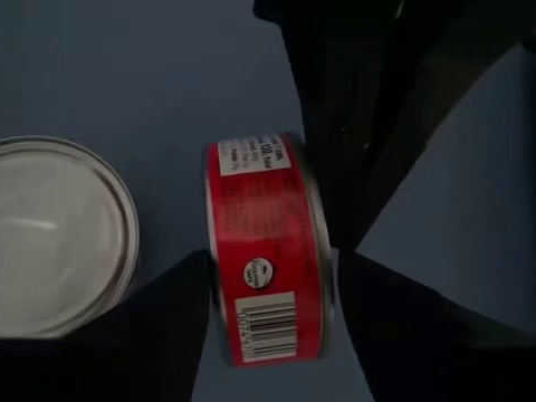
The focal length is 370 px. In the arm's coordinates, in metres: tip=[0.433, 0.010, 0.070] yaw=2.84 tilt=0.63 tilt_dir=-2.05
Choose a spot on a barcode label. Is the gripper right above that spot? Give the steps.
Barcode label: pixel (267, 327)
Where the gripper would land: (274, 264)
Error right in the image ≈ -0.003 m
Error up in the image ≈ -0.018 m
Image right, in the arm's axes = (cos(yaw), sin(yaw)) = (cos(2.84), sin(2.84)) = (-0.955, 0.297)
Image up, in the arm's axes = (-sin(yaw), cos(yaw)) = (-0.297, -0.955)
Move = error right × image right + error up × image up = -0.003 × (-0.955, 0.297) + (-0.018) × (-0.297, -0.955) = (0.008, 0.016) m
New position = tip + move = (0.433, 0.010) + (0.008, 0.016) = (0.441, 0.026) m
Distance to move = √(0.008² + 0.016²) = 0.018 m
Lined up (within 0.02 m)? 0.018 < 0.02, so yes
